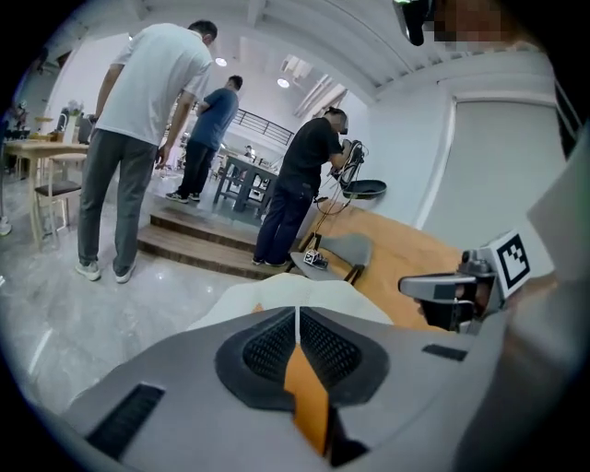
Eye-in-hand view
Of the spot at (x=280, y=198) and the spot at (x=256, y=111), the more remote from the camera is the spot at (x=256, y=111).
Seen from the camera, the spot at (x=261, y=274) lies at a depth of 1.25 metres.
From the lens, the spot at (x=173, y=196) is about 1.28 metres away.
